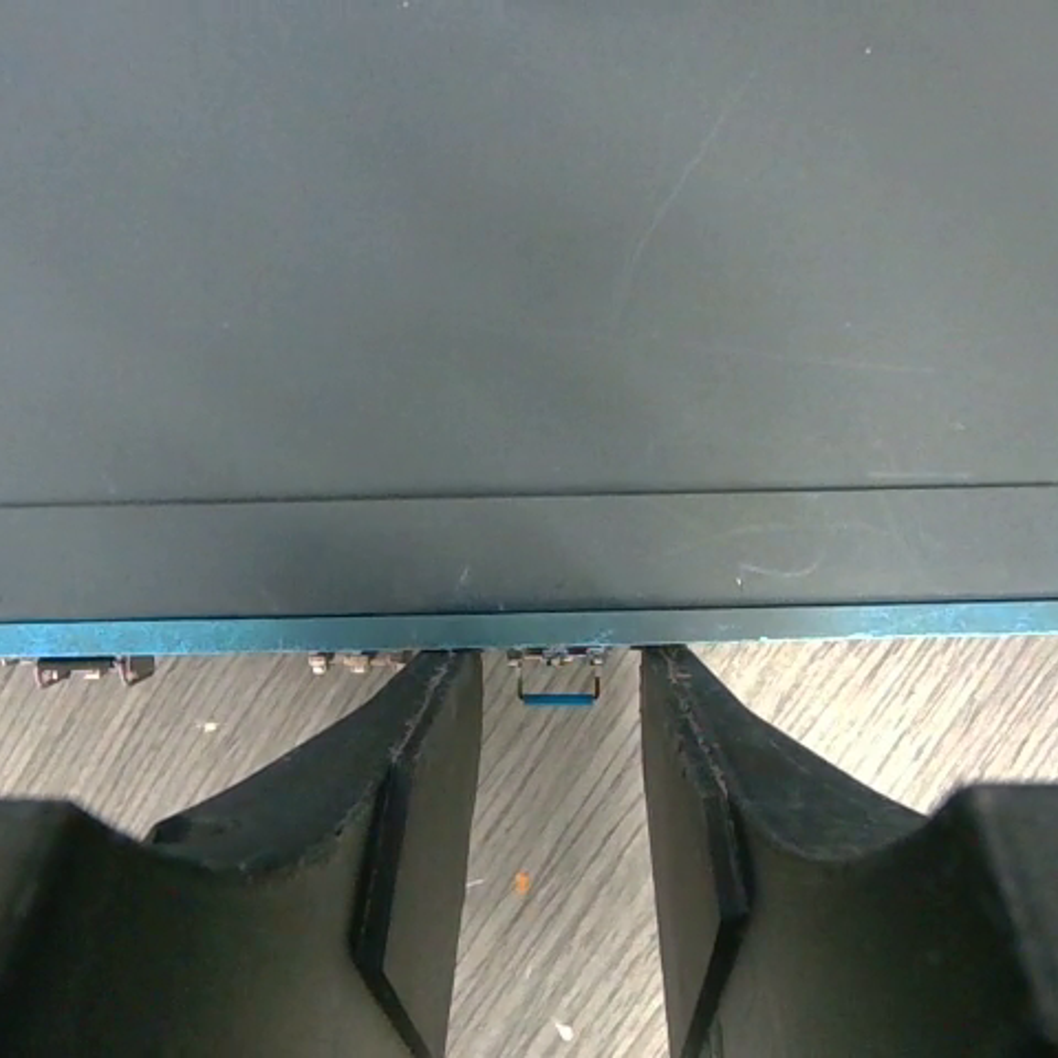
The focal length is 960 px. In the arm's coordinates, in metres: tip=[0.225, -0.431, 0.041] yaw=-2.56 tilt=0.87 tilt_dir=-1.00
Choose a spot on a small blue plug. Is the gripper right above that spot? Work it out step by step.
Small blue plug: at (558, 682)
Spot straight below the gripper: (556, 649)
Gap right in the image ≈ 0.000 m
Gap up in the image ≈ -0.009 m
Image right, in the arm's axes = (cos(yaw), sin(yaw)) = (cos(-2.56), sin(-2.56)) = (-0.836, -0.549)
Image up, in the arm's axes = (-sin(yaw), cos(yaw)) = (0.549, -0.836)
Move = gap right × image right + gap up × image up = 0.000 × (-0.836, -0.549) + (-0.009) × (0.549, -0.836) = (-0.005, 0.008) m
Target = tip + move = (0.225, -0.431) + (-0.005, 0.008) = (0.220, -0.423) m
Distance to move = √((-0.005)² + 0.008²) = 0.009 m
Lined up (within 0.02 m)? 0.009 < 0.02, so yes
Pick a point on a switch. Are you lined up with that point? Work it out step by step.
Switch: at (519, 287)
Spot straight below the gripper: (556, 649)
Gap right in the image ≈ -0.005 m
Gap up in the image ≈ 0.050 m
Image right, in the arm's axes = (cos(yaw), sin(yaw)) = (cos(-2.56), sin(-2.56)) = (-0.836, -0.549)
Image up, in the arm's axes = (-sin(yaw), cos(yaw)) = (0.549, -0.836)
Move = gap right × image right + gap up × image up = -0.005 × (-0.836, -0.549) + 0.050 × (0.549, -0.836) = (0.032, -0.039) m
Target = tip + move = (0.225, -0.431) + (0.032, -0.039) = (0.257, -0.470) m
Distance to move = √(0.032² + (-0.039)²) = 0.050 m
Lined up (within 0.02 m)? 0.050 ≥ 0.02, so no
